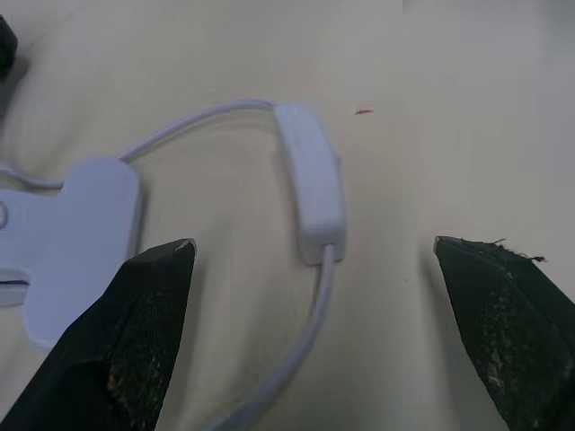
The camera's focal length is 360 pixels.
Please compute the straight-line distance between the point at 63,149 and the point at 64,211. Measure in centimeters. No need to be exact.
6 centimeters.
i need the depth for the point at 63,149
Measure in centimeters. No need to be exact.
17 centimeters.
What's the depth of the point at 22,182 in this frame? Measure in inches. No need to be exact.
6 inches.
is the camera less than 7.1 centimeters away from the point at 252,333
Nope.
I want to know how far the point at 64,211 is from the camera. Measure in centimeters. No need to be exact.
12 centimeters.
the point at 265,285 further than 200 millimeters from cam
Nope.
